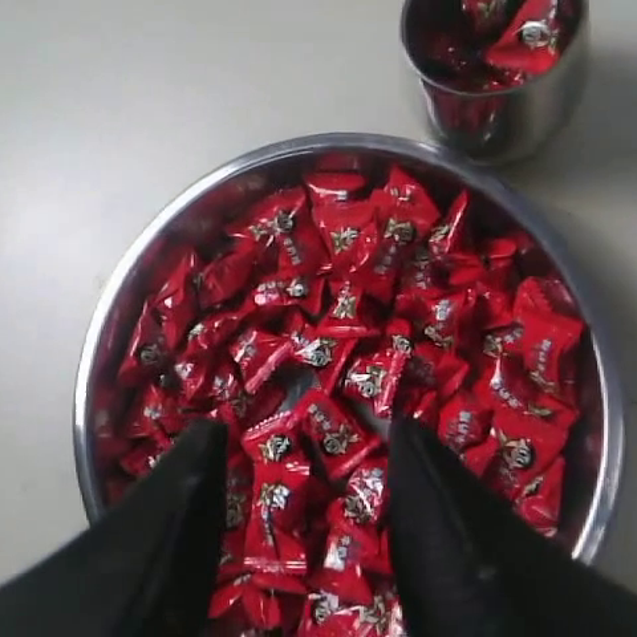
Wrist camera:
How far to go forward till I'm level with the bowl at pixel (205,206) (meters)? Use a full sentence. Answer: The forward offset of the bowl at pixel (205,206) from the gripper's fingertips along the tool axis is 0.209 meters.
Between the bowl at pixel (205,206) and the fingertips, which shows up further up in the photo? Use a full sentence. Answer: In the photo, the bowl at pixel (205,206) appears further up.
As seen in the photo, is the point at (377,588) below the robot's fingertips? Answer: Yes.
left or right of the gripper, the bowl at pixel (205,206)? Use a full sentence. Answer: Aligning the TCP with the bowl at pixel (205,206) requires a shift to the left.
